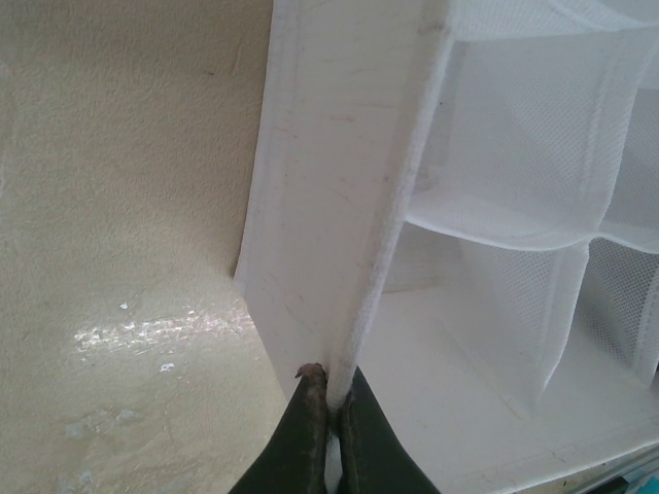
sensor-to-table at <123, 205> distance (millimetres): 142
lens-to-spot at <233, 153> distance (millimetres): 152
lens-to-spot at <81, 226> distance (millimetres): 139
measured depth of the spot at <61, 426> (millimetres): 164
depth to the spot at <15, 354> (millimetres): 146
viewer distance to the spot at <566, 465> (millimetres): 125
